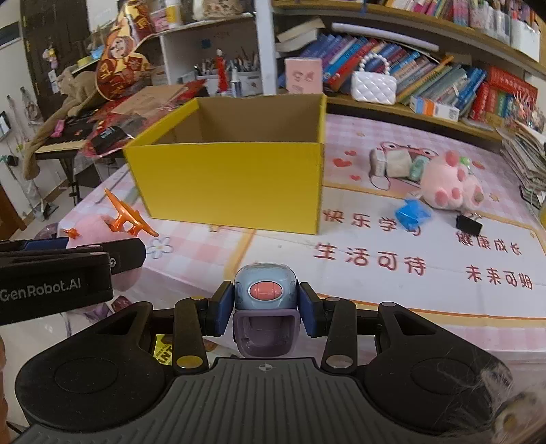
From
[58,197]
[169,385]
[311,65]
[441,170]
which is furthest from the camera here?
[58,197]

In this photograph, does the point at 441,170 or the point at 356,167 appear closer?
the point at 441,170

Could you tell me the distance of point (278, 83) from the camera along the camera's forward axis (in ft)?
2.217

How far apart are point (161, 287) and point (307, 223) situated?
0.190 meters

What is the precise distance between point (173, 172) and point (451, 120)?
0.719m

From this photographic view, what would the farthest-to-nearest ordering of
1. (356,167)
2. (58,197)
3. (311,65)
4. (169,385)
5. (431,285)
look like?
(58,197) > (311,65) > (356,167) > (431,285) > (169,385)

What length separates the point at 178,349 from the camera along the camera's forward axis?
0.061 m

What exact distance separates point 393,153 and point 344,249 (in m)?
0.230

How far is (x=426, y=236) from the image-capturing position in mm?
284

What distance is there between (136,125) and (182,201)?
439 mm

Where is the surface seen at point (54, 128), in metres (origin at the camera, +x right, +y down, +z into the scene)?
(-1.012, -0.477, 0.851)

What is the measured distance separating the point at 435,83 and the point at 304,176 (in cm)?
63.8

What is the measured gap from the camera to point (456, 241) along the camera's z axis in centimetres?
27.2

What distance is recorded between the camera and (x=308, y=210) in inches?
11.00

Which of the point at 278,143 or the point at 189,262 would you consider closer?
the point at 278,143

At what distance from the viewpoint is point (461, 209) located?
0.970 feet

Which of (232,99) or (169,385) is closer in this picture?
(169,385)

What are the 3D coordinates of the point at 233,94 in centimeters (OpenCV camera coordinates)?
(-10.0, -44.4, 76.8)

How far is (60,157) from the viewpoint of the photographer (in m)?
0.734

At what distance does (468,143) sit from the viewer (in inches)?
21.08

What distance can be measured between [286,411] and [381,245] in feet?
0.908

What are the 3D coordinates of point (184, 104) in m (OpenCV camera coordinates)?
(-0.137, -0.212, 0.392)

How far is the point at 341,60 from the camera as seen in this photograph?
595 millimetres
